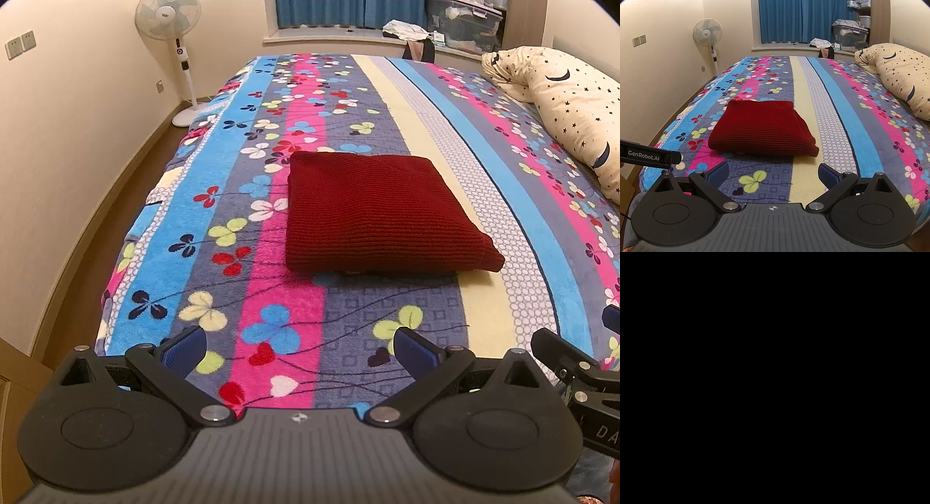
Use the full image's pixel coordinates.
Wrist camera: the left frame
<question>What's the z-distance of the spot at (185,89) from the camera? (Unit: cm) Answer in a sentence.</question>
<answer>The spot at (185,89) is at a depth of 185.3 cm.</answer>
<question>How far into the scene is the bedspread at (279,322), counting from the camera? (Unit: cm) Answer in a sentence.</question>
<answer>The distance from the camera to the bedspread at (279,322) is 38.2 cm.</answer>
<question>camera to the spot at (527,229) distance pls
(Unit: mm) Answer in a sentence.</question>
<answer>Relative to the camera, the spot at (527,229) sits at a depth of 468 mm.</answer>
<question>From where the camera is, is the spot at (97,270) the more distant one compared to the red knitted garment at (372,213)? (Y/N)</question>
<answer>Y</answer>
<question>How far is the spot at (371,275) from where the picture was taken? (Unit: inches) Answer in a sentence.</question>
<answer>The distance from the camera to the spot at (371,275) is 16.6 in.</answer>
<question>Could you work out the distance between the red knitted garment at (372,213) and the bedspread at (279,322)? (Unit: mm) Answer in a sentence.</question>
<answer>distance from the red knitted garment at (372,213) to the bedspread at (279,322) is roughly 196 mm</answer>
